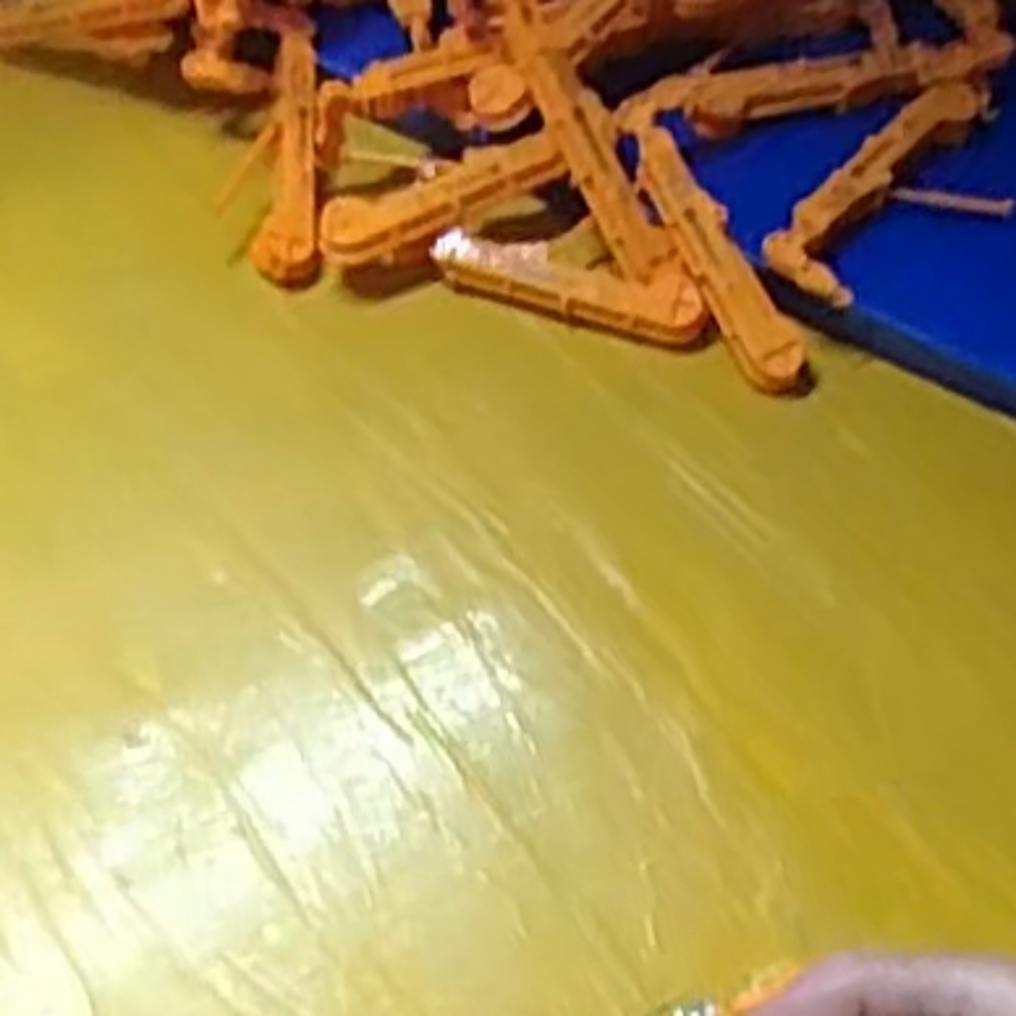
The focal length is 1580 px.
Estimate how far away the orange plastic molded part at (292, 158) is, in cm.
50.0
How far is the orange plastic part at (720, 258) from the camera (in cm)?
47.4
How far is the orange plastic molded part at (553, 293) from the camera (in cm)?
48.0
